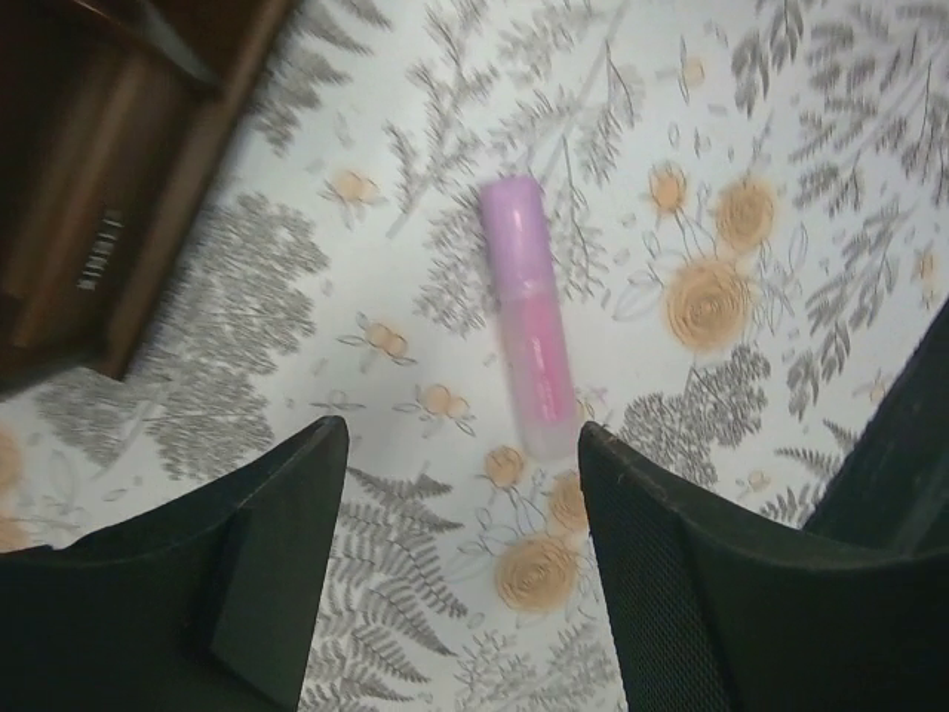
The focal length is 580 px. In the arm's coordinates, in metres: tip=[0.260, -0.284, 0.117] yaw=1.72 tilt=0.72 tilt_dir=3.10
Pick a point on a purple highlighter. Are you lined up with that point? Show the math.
Purple highlighter: at (512, 208)
Where the gripper would land if lowered vertically: (422, 364)
Error right in the image ≈ 0.033 m
Error up in the image ≈ 0.064 m
Image right, in the arm's axes = (cos(yaw), sin(yaw)) = (cos(1.72), sin(1.72)) = (-0.149, 0.989)
Image up, in the arm's axes = (-sin(yaw), cos(yaw)) = (-0.989, -0.149)
Move = error right × image right + error up × image up = 0.033 × (-0.149, 0.989) + 0.064 × (-0.989, -0.149) = (-0.068, 0.023) m
New position = tip + move = (0.260, -0.284) + (-0.068, 0.023) = (0.192, -0.261) m
Length of the move = √((-0.068)² + 0.023²) = 0.072 m
Lined up (within 0.02 m)? 0.072 ≥ 0.02, so no
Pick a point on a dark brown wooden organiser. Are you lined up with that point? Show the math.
Dark brown wooden organiser: at (126, 92)
Where the gripper would land if lowered vertically: (422, 364)
Error right in the image ≈ -0.088 m
Error up in the image ≈ 0.090 m
Image right, in the arm's axes = (cos(yaw), sin(yaw)) = (cos(1.72), sin(1.72)) = (-0.149, 0.989)
Image up, in the arm's axes = (-sin(yaw), cos(yaw)) = (-0.989, -0.149)
Move = error right × image right + error up × image up = -0.088 × (-0.149, 0.989) + 0.090 × (-0.989, -0.149) = (-0.076, -0.100) m
New position = tip + move = (0.260, -0.284) + (-0.076, -0.100) = (0.184, -0.384) m
Length of the move = √((-0.076)² + (-0.100)²) = 0.126 m
Lined up (within 0.02 m)? 0.126 ≥ 0.02, so no
